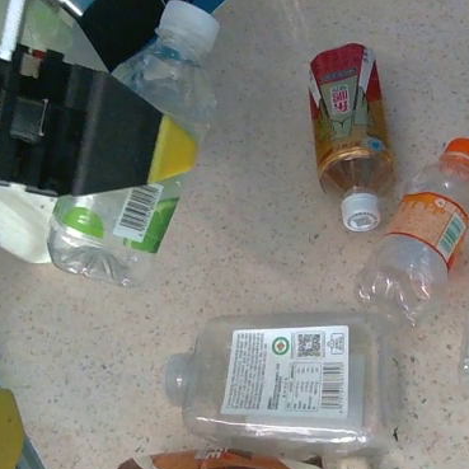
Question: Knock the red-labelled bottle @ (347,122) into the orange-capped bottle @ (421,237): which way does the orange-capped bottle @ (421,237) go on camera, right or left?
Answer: right

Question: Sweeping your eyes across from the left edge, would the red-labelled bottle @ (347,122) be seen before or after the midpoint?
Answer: after

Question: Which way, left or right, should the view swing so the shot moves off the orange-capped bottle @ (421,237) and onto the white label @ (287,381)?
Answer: left

